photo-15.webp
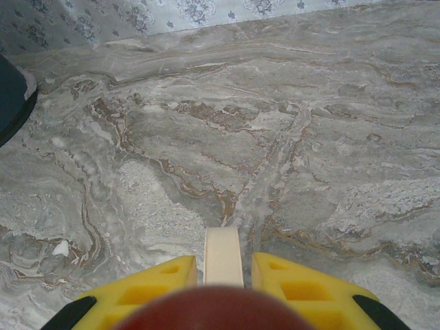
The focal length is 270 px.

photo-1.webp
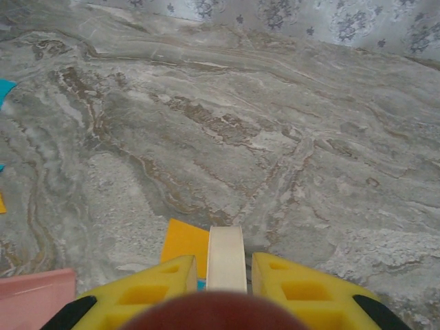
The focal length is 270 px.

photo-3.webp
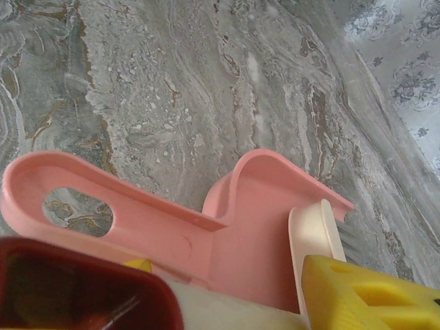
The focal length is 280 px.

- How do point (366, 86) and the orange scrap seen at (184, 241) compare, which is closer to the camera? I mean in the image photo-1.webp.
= orange scrap seen at (184, 241)
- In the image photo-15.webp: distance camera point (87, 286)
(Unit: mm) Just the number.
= 277
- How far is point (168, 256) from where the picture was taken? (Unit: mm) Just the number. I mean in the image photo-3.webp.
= 109
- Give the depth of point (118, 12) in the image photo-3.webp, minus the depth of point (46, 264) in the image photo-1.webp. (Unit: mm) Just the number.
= -42
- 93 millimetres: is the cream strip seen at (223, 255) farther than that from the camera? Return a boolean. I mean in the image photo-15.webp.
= True
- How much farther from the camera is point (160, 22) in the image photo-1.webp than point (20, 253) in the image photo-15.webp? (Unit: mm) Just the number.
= 123
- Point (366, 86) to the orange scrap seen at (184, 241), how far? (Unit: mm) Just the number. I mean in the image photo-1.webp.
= 340
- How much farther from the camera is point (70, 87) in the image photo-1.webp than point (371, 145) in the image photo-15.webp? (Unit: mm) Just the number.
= 51
